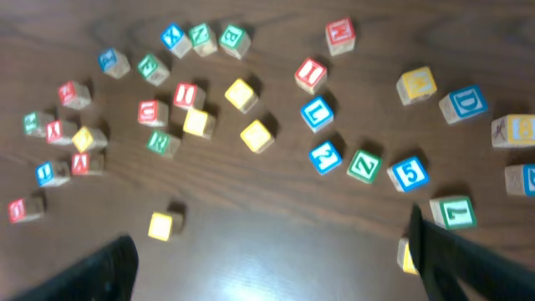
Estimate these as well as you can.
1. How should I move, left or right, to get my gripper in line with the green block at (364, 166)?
Right
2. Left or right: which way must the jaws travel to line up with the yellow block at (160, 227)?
Left
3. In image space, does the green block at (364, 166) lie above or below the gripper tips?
Above
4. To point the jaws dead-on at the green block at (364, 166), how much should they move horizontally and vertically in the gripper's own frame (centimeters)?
Right 11.3cm, then down 7.6cm
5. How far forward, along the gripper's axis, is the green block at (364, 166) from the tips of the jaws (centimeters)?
Around 20.3cm
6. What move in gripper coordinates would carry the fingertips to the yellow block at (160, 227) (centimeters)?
Left 14.0cm, then down 17.4cm, then forward 21.3cm
